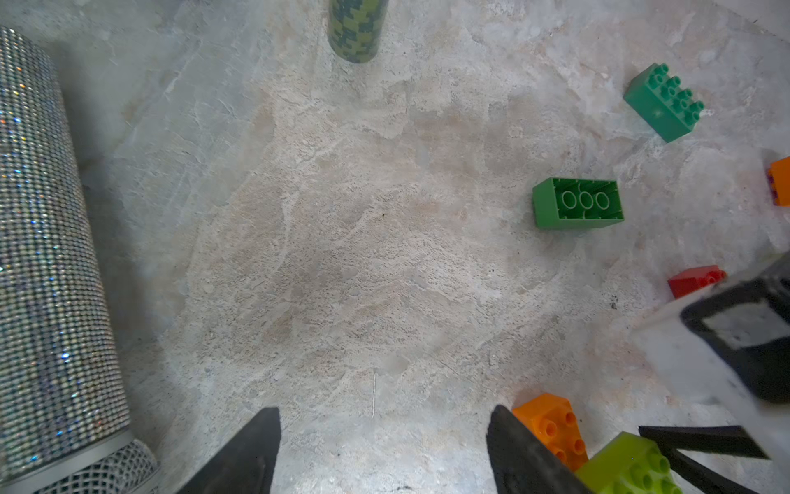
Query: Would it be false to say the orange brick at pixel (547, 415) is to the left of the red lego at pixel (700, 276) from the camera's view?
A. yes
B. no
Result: B
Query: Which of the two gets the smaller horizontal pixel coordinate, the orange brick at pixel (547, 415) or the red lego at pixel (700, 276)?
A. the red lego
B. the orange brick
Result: B
